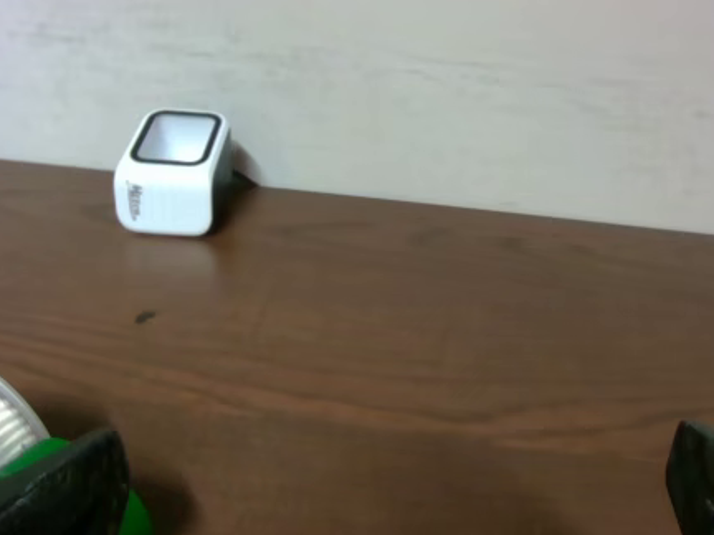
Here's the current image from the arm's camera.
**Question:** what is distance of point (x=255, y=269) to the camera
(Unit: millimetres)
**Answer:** 470 mm

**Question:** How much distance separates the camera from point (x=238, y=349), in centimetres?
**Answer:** 37.8 cm

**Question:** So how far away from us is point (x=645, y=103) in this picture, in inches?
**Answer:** 20.8 in

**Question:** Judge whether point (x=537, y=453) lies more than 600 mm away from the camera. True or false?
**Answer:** False

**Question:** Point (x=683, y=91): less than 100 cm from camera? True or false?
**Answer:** True

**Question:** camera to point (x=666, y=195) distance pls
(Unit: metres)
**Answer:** 0.574 m

